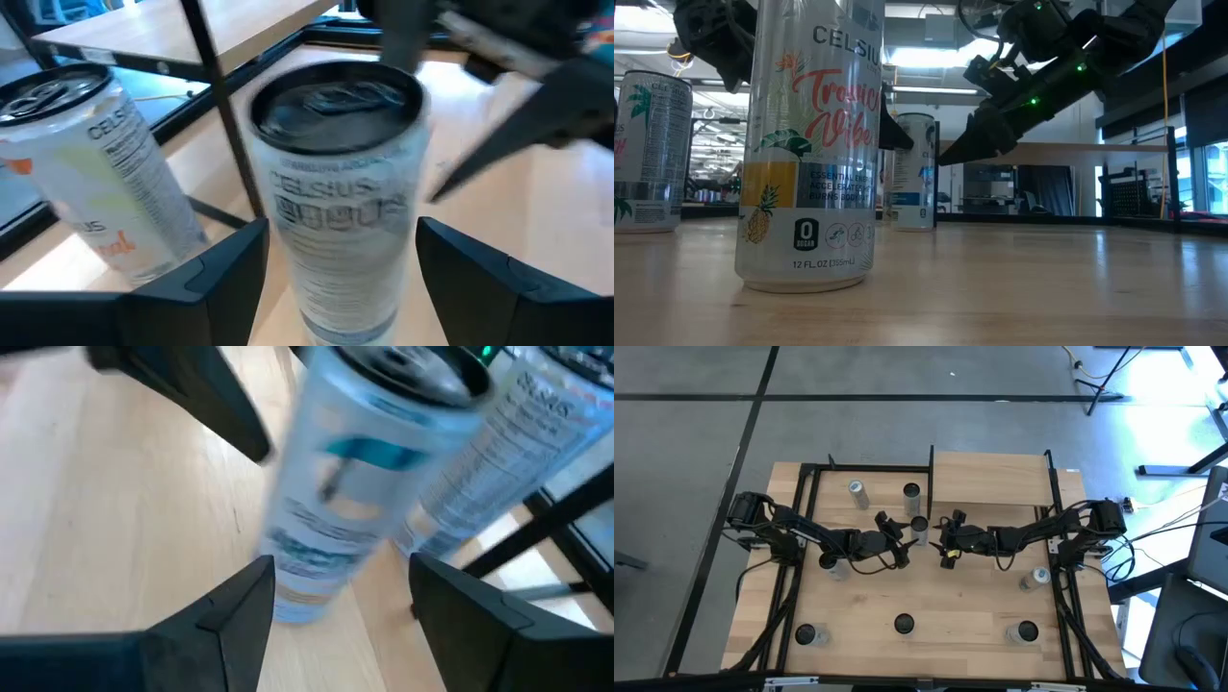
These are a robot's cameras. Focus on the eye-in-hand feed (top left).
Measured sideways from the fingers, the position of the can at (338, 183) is 3 mm left.
